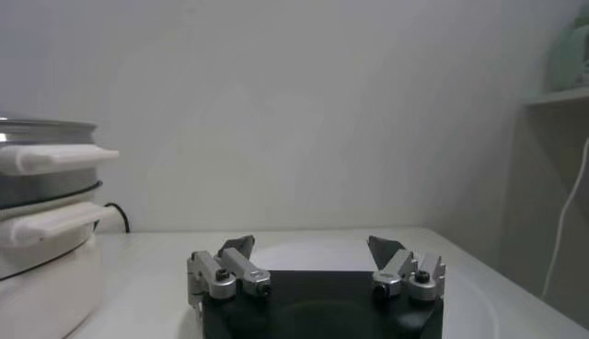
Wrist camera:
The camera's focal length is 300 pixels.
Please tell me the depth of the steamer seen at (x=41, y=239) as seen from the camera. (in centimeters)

25.1 cm.

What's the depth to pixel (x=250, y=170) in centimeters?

65.6 cm.

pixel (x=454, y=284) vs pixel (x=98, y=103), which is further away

Pixel (x=98, y=103).

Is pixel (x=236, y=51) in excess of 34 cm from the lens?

Yes.

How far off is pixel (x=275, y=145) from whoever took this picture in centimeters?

65.2 cm.

